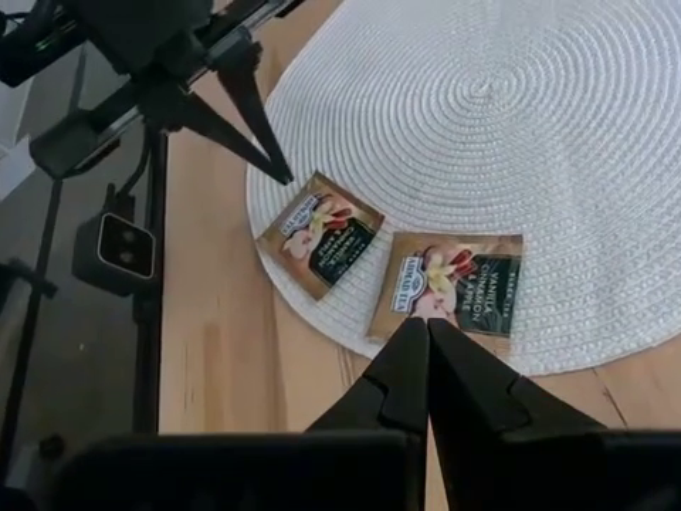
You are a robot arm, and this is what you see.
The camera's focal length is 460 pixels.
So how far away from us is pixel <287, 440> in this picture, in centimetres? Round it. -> 4
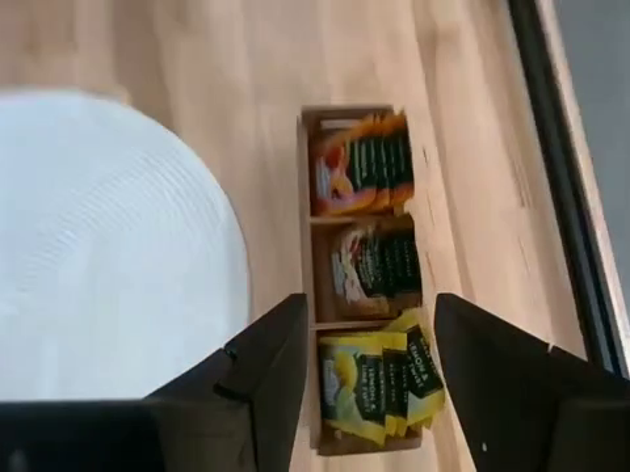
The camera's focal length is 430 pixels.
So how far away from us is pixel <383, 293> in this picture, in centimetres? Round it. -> 28
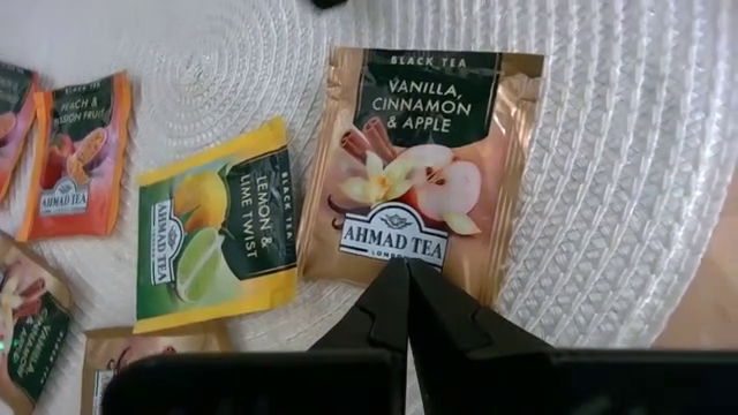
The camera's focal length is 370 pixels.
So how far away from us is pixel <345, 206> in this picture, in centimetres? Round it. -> 11
